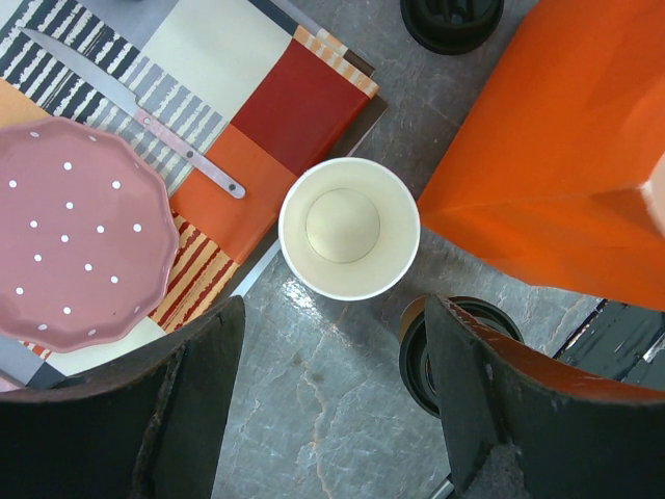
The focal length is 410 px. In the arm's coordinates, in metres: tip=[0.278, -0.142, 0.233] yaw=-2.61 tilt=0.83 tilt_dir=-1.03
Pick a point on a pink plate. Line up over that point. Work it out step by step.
Pink plate: at (88, 243)
Where the gripper would land: (338, 262)
Gap right in the image ≈ -0.219 m
Gap up in the image ≈ 0.015 m
Image right, in the arm's axes = (cos(yaw), sin(yaw)) = (cos(-2.61), sin(-2.61)) = (-0.862, -0.507)
Image up, in the arm's axes = (-sin(yaw), cos(yaw)) = (0.507, -0.862)
Move = gap right × image right + gap up × image up = -0.219 × (-0.862, -0.507) + 0.015 × (0.507, -0.862) = (0.196, 0.098) m
Goal = tip + move = (0.278, -0.142) + (0.196, 0.098) = (0.474, -0.044) m
Length of the move = √(0.196² + 0.098²) = 0.219 m
Lined up to begin with (within 0.02 m)? 0.219 ≥ 0.02, so no
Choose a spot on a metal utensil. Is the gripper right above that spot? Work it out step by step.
Metal utensil: at (114, 90)
Where the gripper would land: (338, 262)
Gap right in the image ≈ -0.194 m
Gap up in the image ≈ 0.149 m
Image right, in the arm's axes = (cos(yaw), sin(yaw)) = (cos(-2.61), sin(-2.61)) = (-0.862, -0.507)
Image up, in the arm's axes = (-sin(yaw), cos(yaw)) = (0.507, -0.862)
Move = gap right × image right + gap up × image up = -0.194 × (-0.862, -0.507) + 0.149 × (0.507, -0.862) = (0.243, -0.030) m
Goal = tip + move = (0.278, -0.142) + (0.243, -0.030) = (0.521, -0.172) m
Length of the move = √(0.243² + (-0.030)²) = 0.245 m
Lined up (within 0.02 m)? 0.245 ≥ 0.02, so no
